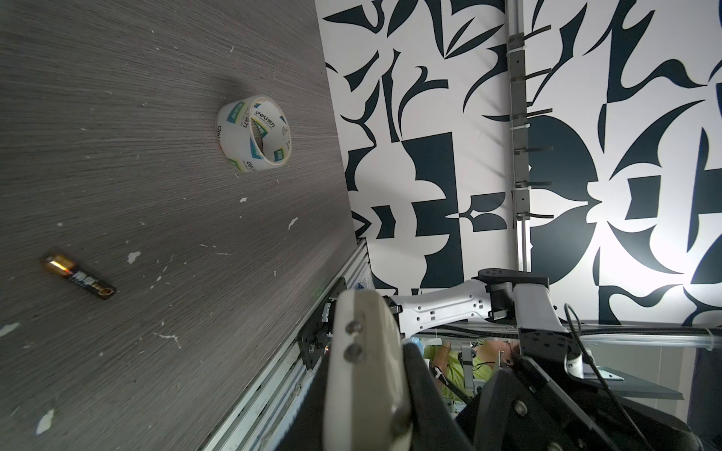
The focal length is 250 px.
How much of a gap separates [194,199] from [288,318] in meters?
0.228

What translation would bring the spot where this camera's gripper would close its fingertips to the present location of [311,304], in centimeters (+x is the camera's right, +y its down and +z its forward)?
(-11.0, 10.6, 38.3)

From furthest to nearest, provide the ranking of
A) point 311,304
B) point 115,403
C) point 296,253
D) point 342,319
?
point 311,304 > point 296,253 > point 115,403 > point 342,319

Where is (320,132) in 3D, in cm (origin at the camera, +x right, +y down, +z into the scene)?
(-11.3, -17.8, 57.3)

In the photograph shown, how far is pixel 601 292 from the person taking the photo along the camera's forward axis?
0.660 meters

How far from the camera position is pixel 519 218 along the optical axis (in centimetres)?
64.5

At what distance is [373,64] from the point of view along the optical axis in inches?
26.32

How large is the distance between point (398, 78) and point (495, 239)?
485mm

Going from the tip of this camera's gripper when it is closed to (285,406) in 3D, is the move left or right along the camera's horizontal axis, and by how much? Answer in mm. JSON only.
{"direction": "left", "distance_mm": 21}

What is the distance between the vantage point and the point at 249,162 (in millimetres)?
316

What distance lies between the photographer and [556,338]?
0.288 meters

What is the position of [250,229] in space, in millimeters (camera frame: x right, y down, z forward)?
(-164, 17, 345)

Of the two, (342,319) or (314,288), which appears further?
(314,288)

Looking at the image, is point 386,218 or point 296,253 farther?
point 386,218

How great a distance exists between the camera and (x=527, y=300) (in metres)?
0.425

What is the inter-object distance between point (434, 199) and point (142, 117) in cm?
62.6

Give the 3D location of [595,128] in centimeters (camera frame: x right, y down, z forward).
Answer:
(52.0, -18.9, 58.2)

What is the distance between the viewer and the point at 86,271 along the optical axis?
0.180m

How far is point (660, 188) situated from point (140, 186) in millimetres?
940

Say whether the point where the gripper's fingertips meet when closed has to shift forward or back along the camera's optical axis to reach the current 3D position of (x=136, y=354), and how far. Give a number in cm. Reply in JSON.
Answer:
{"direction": "forward", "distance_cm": 11.7}

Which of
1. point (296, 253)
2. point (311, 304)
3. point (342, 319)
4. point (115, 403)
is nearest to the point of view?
point (342, 319)

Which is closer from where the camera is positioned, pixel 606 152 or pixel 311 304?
pixel 311 304

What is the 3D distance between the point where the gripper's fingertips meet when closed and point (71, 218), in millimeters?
237

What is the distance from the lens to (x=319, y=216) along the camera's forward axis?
0.534 meters

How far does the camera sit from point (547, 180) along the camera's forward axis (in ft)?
2.064

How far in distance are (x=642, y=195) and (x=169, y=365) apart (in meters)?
0.916

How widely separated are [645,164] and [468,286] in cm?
50.0
